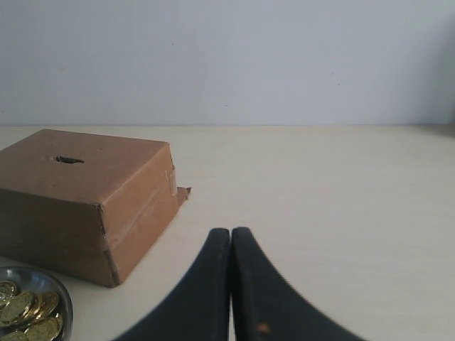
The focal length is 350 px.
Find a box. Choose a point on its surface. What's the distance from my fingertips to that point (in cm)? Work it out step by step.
Where the fingertips would meet: at (230, 255), depth ≈ 12.0 cm
Box: at (86, 199), depth ≈ 33.0 cm
Forward = object depth - fingertip depth = 33.0 - 12.0 = 21.0 cm
Right of the fingertips ≈ -13.3 cm
Down from the fingertips ≈ 0.6 cm
Straight-line distance = sqrt(forward^2 + right^2 + down^2) = sqrt(21.0^2 + (-13.3)^2 + 0.6^2) = 24.9 cm
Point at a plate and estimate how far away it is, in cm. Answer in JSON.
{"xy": [60, 292], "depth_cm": 35.8}
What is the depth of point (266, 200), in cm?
49.9
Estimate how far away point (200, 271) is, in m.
0.087
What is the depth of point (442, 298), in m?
0.340
